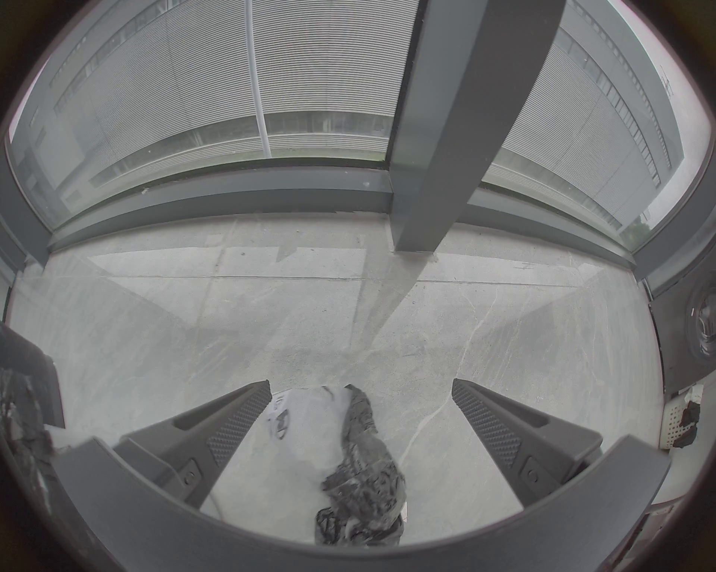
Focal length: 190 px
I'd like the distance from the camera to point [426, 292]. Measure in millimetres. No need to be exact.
248 millimeters

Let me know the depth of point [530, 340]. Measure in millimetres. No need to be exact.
230 millimeters

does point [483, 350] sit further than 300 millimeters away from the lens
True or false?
false

